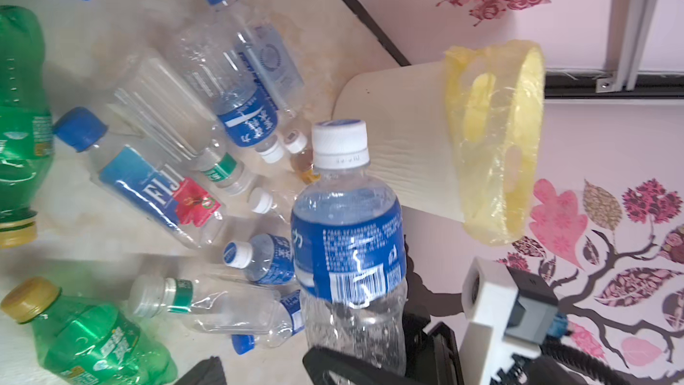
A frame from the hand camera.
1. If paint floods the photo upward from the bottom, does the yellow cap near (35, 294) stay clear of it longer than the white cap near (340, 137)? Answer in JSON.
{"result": "no"}
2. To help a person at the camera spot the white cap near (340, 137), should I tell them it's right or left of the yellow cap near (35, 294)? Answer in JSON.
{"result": "right"}
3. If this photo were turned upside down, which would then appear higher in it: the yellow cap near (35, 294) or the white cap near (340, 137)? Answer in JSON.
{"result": "the yellow cap"}
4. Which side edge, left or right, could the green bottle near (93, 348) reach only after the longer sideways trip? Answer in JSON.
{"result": "right"}
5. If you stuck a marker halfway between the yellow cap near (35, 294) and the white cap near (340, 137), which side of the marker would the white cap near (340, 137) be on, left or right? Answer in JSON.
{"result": "right"}
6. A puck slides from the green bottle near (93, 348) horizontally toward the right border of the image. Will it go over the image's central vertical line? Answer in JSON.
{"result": "yes"}
